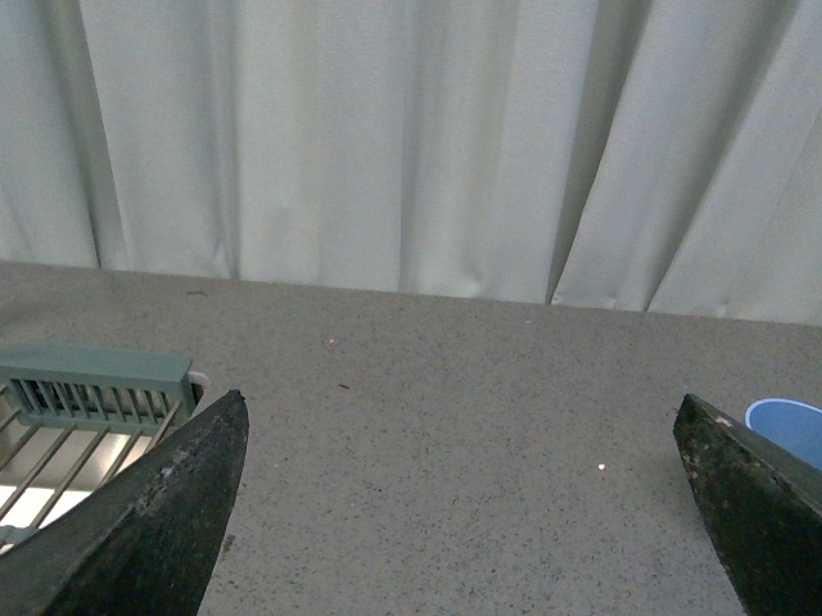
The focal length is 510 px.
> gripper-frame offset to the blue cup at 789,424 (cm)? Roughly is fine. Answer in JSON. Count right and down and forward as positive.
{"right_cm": 28, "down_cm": 20, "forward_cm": 22}
